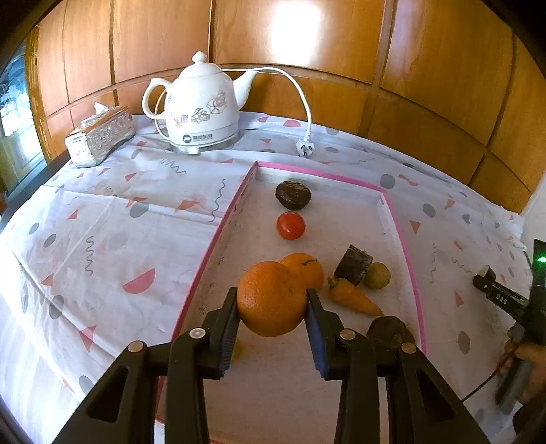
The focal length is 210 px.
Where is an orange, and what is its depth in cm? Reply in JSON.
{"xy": [272, 296], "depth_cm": 9.3}
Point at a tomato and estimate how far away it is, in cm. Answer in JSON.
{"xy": [290, 224], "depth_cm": 20.4}
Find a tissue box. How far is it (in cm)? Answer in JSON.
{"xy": [112, 122], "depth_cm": 33.5}
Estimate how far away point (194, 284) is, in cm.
14.5
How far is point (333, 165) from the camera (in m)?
0.328
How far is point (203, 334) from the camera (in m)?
0.073
